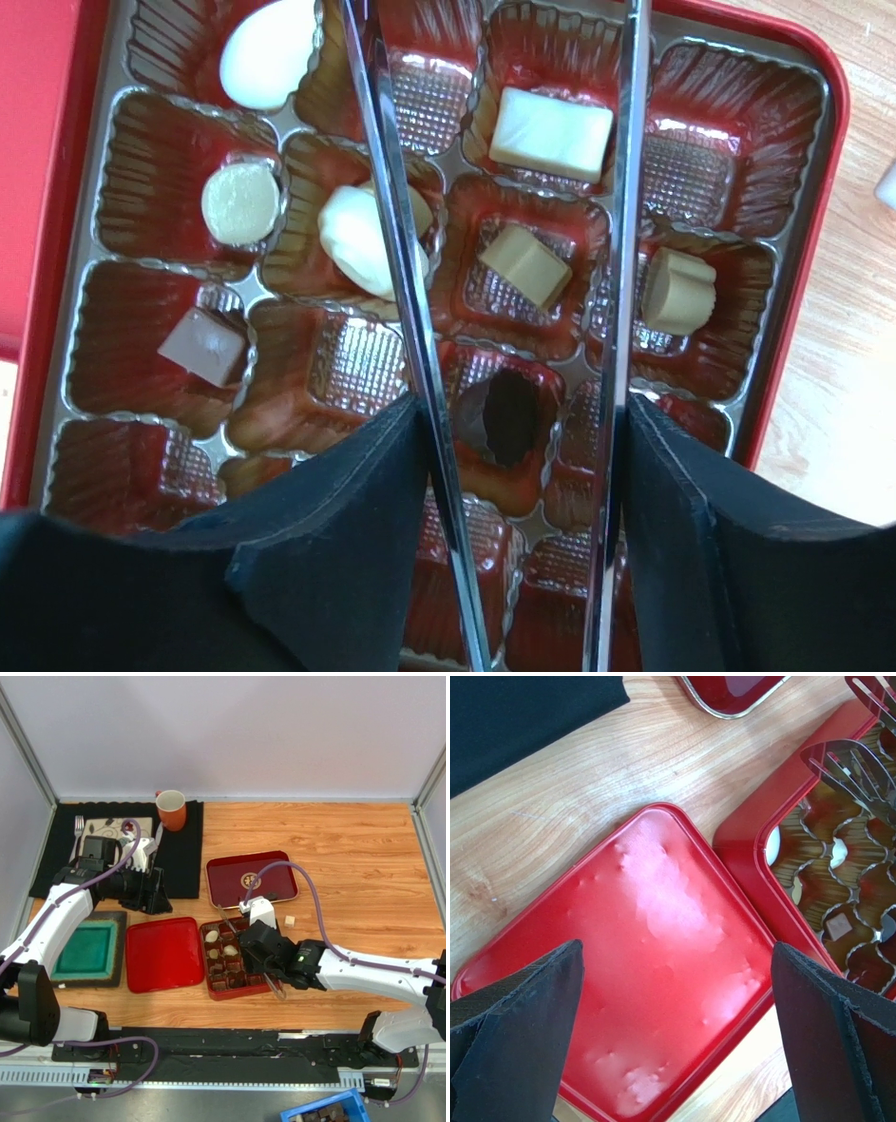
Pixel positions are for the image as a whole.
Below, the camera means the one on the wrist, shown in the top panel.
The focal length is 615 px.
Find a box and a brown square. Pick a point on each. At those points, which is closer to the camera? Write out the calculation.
Box: pixel (792, 285), depth ≈ 14.9 cm
Brown square: pixel (202, 346), depth ≈ 17.1 cm
Depths: 14.9 < 17.1
Closer: box
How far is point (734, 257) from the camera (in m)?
0.165
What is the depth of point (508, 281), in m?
0.179
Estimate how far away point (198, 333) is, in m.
0.171
